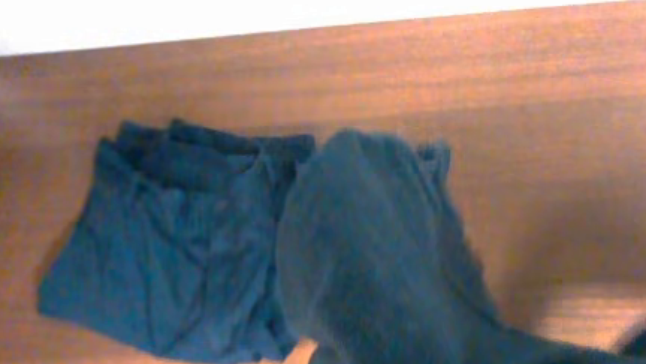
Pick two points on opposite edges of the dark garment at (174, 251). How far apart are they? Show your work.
True size ≈ 26.8 cm
Endpoints: (162, 355), (191, 124)
Apparent size = √((191 - 162)² + (355 - 124)²) = 233 px
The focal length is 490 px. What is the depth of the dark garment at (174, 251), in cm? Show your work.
Distance = focal length × true size / apparent size = 490 × 26.8 / 233 = 56.4 cm
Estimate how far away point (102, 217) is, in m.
0.527
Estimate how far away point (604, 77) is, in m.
0.601
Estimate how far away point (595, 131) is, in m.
0.580
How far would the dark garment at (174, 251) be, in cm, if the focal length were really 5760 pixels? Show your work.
Distance = focal length × true size / apparent size = 5760 × 26.8 / 233 = 662.5 cm
